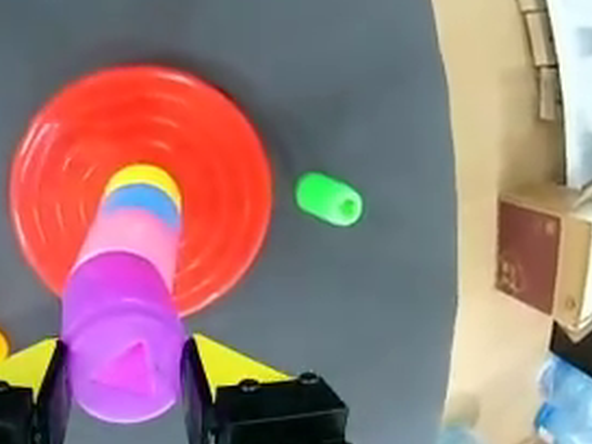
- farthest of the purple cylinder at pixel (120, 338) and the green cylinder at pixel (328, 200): green cylinder
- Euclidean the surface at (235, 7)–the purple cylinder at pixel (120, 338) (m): 0.25
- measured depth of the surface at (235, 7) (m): 0.28
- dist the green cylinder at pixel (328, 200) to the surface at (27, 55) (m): 0.22
